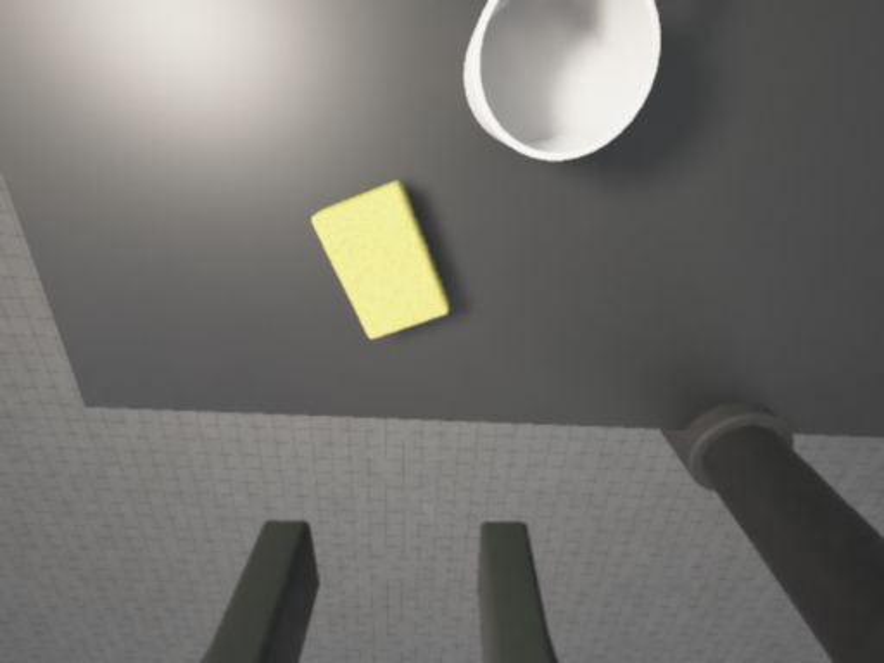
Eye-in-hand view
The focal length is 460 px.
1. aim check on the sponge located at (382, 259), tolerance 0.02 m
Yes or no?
no
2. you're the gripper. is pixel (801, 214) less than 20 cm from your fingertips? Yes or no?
no
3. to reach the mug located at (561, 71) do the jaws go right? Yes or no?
yes
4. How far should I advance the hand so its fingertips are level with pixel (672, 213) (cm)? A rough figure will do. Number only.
26
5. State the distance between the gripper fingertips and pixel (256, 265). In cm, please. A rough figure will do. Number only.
29
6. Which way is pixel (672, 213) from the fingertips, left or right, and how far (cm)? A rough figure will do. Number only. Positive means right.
+17
